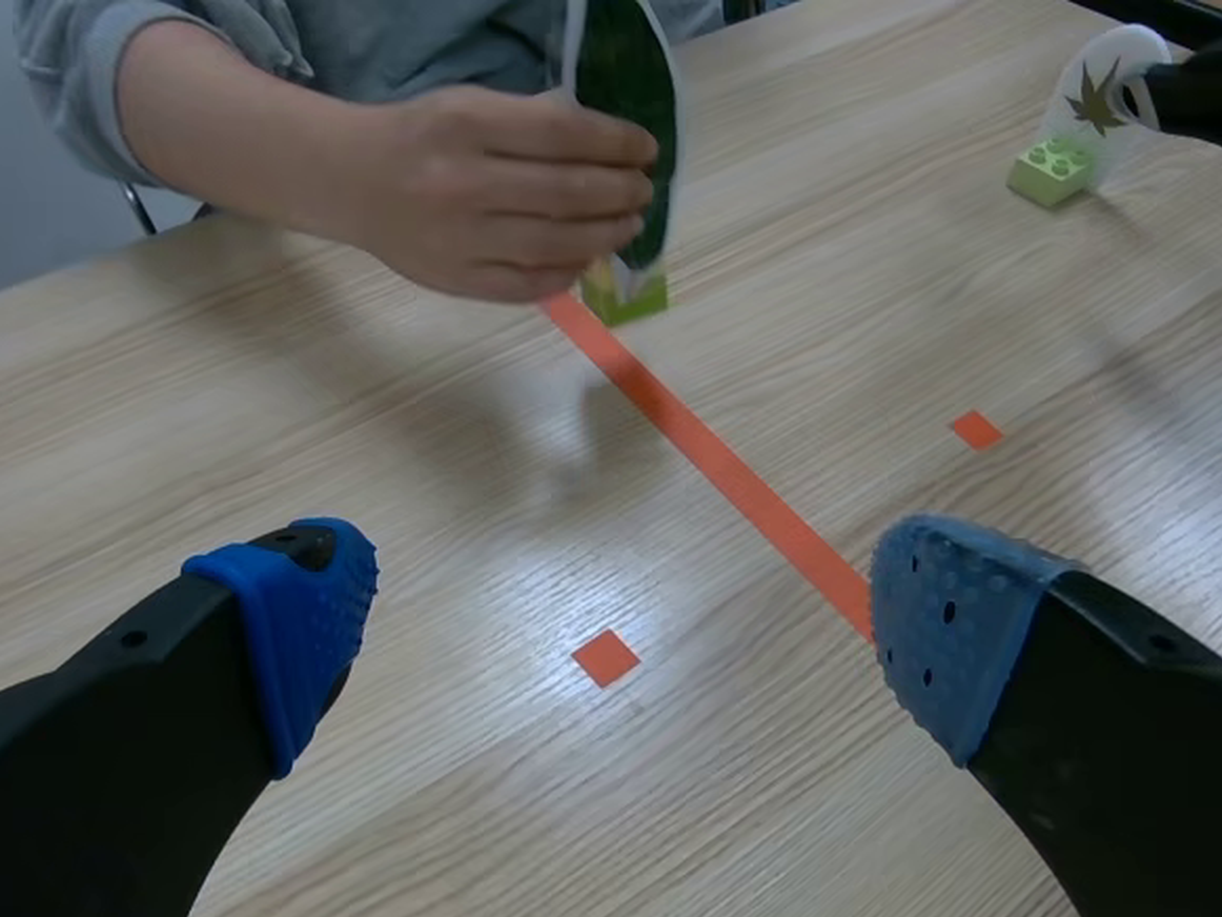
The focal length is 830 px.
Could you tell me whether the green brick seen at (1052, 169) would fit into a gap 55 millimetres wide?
Yes.
